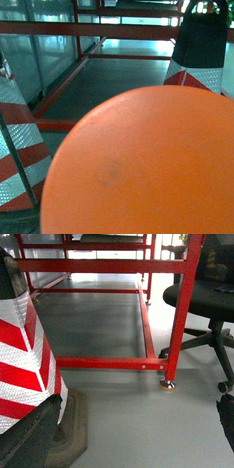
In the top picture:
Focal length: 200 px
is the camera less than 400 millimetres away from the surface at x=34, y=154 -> No.
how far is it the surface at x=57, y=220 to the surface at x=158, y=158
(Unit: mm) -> It's about 38 millimetres.
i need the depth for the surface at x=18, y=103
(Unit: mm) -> Depth: 543 millimetres.
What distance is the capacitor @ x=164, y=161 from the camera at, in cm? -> I'd estimate 6.6 centimetres.
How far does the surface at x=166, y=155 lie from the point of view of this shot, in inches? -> About 2.6 inches from the camera.
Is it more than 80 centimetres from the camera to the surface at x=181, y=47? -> No.
